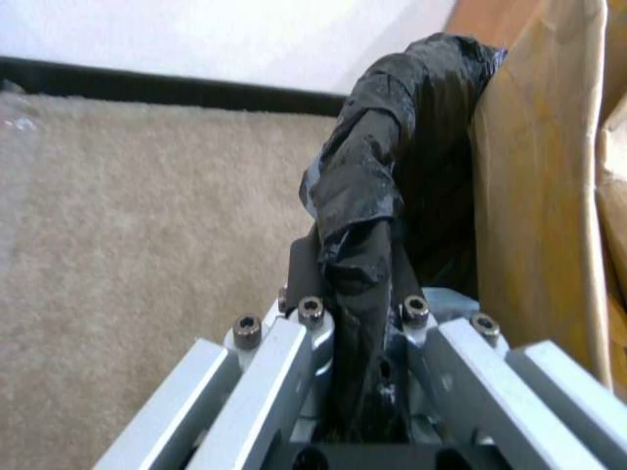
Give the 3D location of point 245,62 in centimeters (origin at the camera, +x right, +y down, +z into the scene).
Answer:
(-14.4, -27.0, 67.2)

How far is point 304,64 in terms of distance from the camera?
72.3cm

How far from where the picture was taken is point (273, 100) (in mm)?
742

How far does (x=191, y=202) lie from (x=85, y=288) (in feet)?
0.612

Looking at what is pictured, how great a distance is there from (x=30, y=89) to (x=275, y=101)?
45.1cm

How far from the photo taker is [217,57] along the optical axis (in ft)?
2.108

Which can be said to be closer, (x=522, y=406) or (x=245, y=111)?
(x=522, y=406)

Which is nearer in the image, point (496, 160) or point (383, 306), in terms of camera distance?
point (383, 306)

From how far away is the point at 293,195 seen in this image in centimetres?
64.4

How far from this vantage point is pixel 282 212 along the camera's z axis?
61.0 cm

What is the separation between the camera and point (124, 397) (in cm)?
37.8

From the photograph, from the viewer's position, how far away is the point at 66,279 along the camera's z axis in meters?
0.423

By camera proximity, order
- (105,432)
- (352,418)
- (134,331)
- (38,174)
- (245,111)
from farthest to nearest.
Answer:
(245,111) → (38,174) → (134,331) → (105,432) → (352,418)

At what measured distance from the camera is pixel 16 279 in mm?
404

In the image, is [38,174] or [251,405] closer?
[251,405]

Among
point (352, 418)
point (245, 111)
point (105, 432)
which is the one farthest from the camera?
point (245, 111)

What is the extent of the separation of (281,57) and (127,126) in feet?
1.077

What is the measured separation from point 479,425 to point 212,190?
1.856 ft

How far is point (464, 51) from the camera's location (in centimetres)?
15.3

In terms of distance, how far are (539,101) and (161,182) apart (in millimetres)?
558

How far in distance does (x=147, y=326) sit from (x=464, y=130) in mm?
425

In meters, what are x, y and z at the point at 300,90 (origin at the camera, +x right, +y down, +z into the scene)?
(-0.031, -0.256, 0.761)

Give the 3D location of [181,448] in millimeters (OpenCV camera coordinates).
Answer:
(-27, 33, 65)
